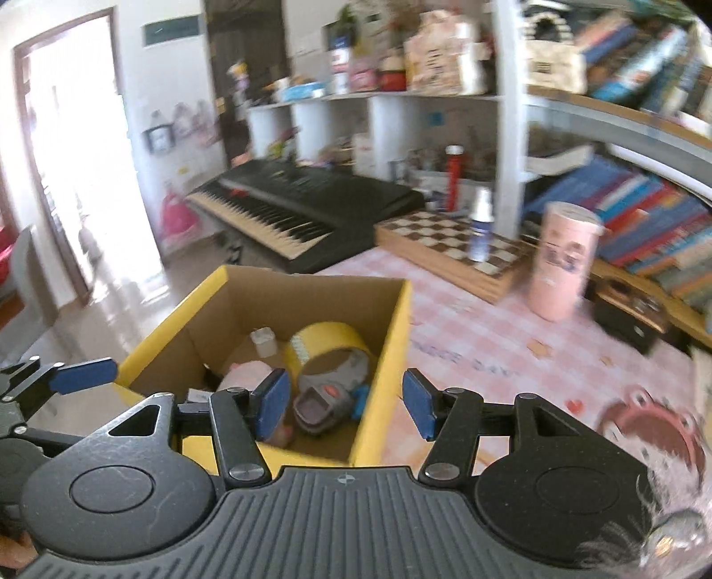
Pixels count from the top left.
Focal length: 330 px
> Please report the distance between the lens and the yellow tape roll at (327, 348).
0.322 meters
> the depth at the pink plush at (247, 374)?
0.316 meters
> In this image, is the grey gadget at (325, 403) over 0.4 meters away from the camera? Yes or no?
no
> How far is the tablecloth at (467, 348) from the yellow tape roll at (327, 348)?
0.202 meters
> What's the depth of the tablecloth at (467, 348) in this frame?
0.413 meters
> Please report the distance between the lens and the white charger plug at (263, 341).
0.421 meters
